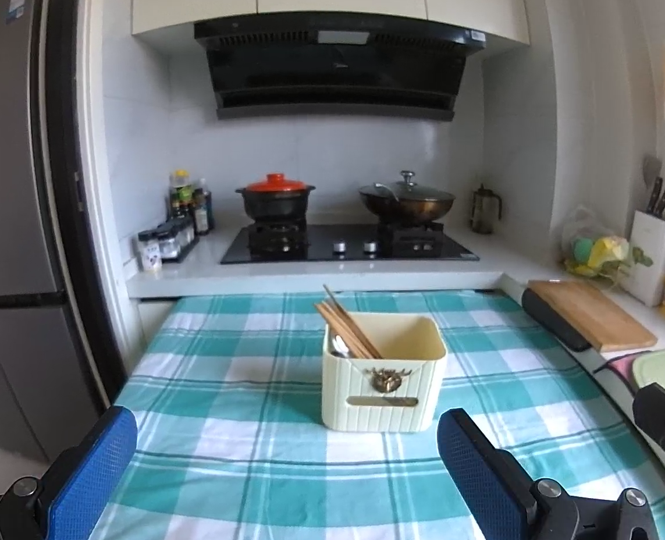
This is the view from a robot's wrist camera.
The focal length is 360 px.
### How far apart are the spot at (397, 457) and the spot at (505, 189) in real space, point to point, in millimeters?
~1171 mm

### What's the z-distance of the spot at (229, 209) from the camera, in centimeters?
~139.0 cm

